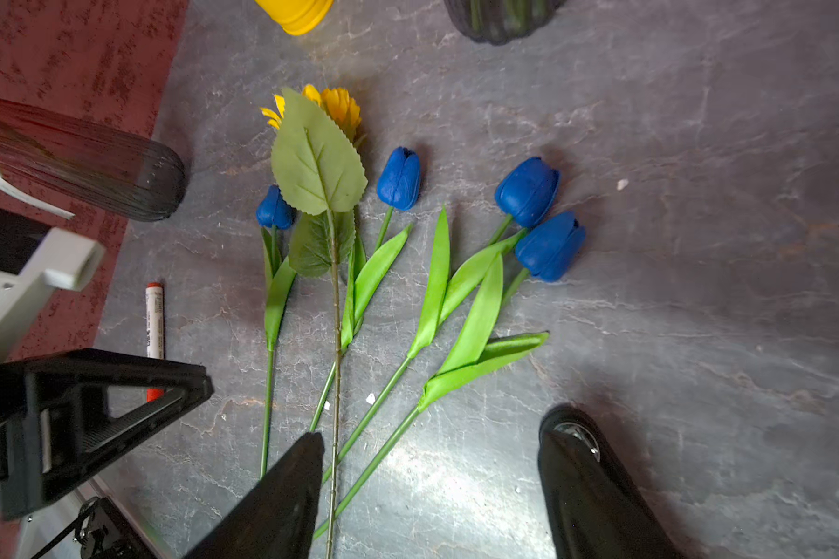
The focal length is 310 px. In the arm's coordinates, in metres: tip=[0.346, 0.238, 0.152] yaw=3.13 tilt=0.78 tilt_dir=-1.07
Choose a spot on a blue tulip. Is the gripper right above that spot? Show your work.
Blue tulip: pixel (546, 251)
Spot straight below the gripper: (517, 390)
Offset right in the picture ≈ 0.028 m
Offset up in the picture ≈ 0.081 m
Picture right, in the arm's axes = (cos(yaw), sin(yaw)) = (cos(3.13), sin(3.13)) = (-1.000, 0.012)
Picture up, in the arm's axes = (-sin(yaw), cos(yaw)) = (-0.012, -1.000)
Move = offset right × picture right + offset up × picture up = 0.028 × (-1.000, 0.012) + 0.081 × (-0.012, -1.000) = (-0.029, -0.081) m
Target = tip + move = (0.346, 0.238) + (-0.029, -0.081) = (0.317, 0.157) m
Distance to move = √((-0.029)² + (-0.081)²) = 0.086 m
Lined up (within 0.02 m)? 0.086 ≥ 0.02, so no
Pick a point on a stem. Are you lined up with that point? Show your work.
Stem: pixel (415, 412)
Spot straight below the gripper: (517, 390)
Offset right in the picture ≈ -0.075 m
Offset up in the picture ≈ -0.019 m
Picture right, in the arm's axes = (cos(yaw), sin(yaw)) = (cos(3.13), sin(3.13)) = (-1.000, 0.012)
Picture up, in the arm's axes = (-sin(yaw), cos(yaw)) = (-0.012, -1.000)
Move = offset right × picture right + offset up × picture up = -0.075 × (-1.000, 0.012) + (-0.019) × (-0.012, -1.000) = (0.075, 0.018) m
Target = tip + move = (0.346, 0.238) + (0.075, 0.018) = (0.421, 0.256) m
Distance to move = √(0.075² + 0.018²) = 0.077 m
Lined up (within 0.02 m)? 0.077 ≥ 0.02, so no
